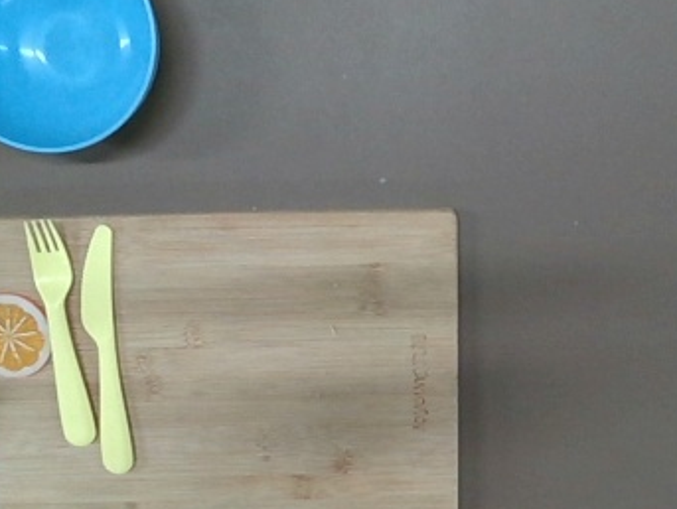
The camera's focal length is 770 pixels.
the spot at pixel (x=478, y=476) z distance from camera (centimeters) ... 54.3
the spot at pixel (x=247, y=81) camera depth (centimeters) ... 51.2
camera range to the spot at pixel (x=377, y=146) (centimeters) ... 51.2
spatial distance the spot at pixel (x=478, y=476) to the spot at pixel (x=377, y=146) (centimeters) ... 24.5
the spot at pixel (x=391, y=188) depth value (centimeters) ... 51.6
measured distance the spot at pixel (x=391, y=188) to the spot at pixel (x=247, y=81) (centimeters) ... 11.8
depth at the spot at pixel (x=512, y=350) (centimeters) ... 52.7
